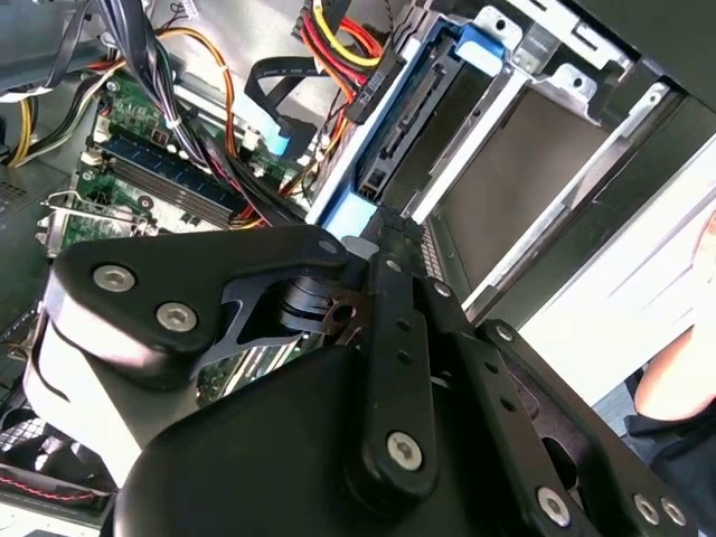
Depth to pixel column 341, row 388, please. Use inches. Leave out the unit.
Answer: 3.1
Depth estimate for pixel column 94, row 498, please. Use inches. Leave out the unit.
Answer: 11.8
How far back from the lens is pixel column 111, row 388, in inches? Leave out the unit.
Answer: 2.6
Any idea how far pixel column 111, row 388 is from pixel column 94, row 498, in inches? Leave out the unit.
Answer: 12.1
